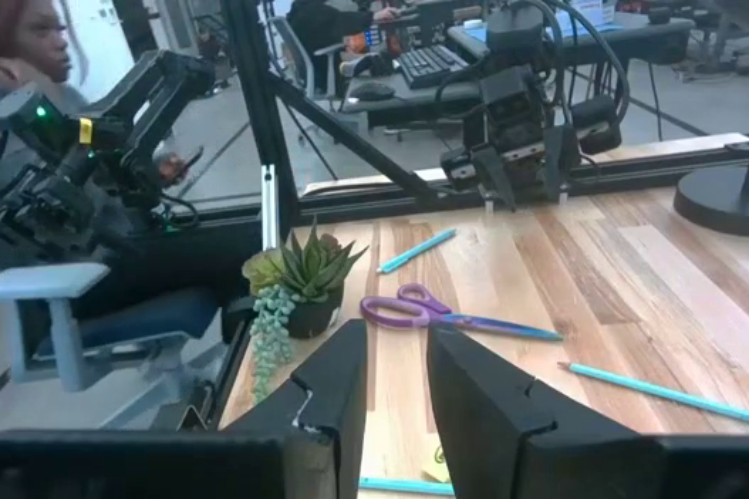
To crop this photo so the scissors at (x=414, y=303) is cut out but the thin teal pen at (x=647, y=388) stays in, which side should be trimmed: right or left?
left
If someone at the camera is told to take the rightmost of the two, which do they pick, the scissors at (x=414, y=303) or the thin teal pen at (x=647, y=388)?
the thin teal pen
